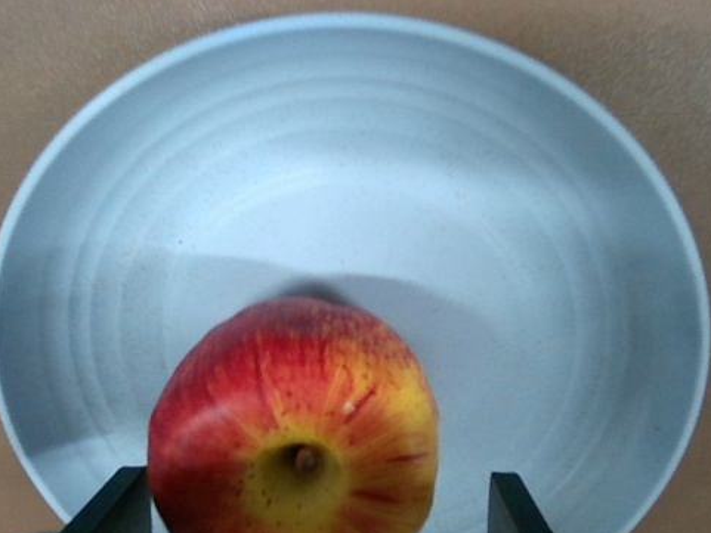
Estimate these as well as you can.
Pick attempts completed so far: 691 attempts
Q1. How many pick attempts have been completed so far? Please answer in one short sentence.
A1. A total of 691 pick attempts have been completed so far.

Q2. Camera distance of the light blue plate at <101, 223>, in millimeters? Answer in JSON.
A2. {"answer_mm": 159}

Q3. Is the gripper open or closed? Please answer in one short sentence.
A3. The gripper is open.

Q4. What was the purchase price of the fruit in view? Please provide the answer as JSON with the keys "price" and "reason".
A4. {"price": null, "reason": "The purchase price cannot be determined from the photo."}

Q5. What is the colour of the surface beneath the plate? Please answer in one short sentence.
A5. The surface is brown.

